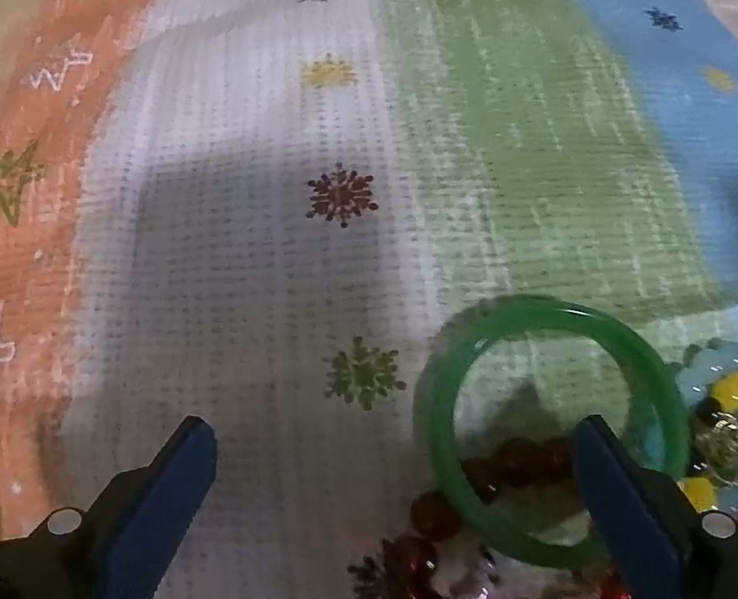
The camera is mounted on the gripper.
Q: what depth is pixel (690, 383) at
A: Approximately 13.4 cm.
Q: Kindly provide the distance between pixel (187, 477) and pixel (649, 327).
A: Approximately 14.1 cm.
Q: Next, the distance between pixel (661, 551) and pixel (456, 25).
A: Approximately 21.2 cm.
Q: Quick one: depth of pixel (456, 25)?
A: Approximately 19.6 cm.
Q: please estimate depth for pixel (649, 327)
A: Approximately 14.2 cm.
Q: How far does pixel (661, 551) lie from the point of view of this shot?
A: Approximately 6.4 cm.
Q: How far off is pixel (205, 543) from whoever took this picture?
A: Approximately 11.4 cm.
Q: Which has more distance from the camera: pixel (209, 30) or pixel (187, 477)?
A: Pixel (209, 30).
